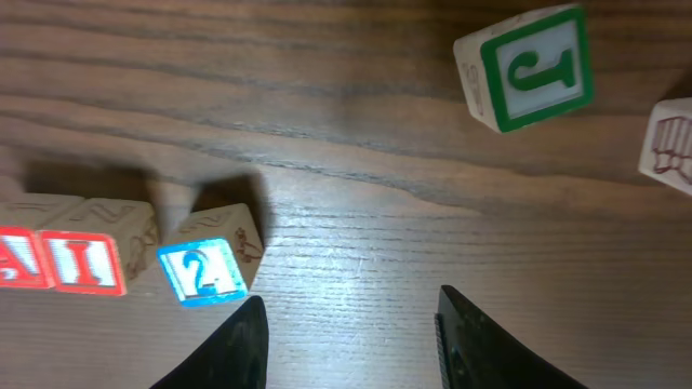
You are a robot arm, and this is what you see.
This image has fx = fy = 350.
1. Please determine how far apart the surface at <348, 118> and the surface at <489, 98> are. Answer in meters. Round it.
0.05
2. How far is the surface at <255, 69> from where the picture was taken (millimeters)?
137
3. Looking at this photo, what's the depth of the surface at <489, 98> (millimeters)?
110
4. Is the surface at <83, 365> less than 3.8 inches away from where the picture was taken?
No.
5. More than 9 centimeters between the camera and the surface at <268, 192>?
Yes.
